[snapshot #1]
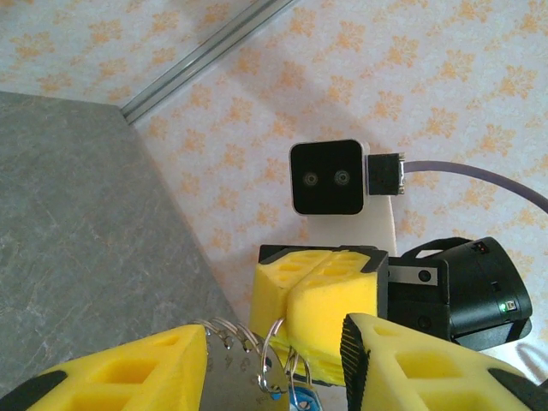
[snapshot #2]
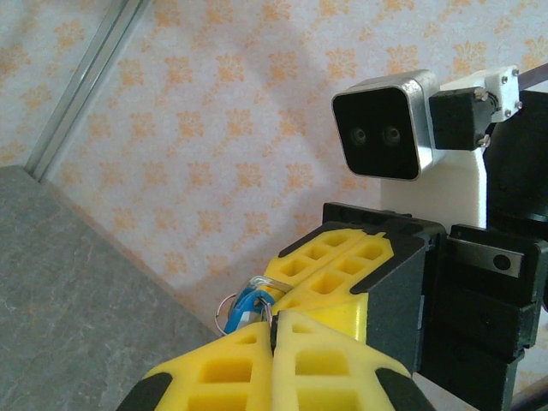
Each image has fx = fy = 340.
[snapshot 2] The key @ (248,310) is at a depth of 10.9 cm.
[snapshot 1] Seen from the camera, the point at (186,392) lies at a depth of 7.3 cm.
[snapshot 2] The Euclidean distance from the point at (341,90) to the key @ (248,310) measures 51.1 cm.
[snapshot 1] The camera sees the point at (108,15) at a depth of 45.8 cm.
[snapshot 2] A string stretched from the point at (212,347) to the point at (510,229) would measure 19.3 cm.
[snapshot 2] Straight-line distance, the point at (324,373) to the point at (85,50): 67.9 cm.
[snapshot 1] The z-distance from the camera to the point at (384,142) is 61.7 cm.
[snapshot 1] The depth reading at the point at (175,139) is 73.6 cm.
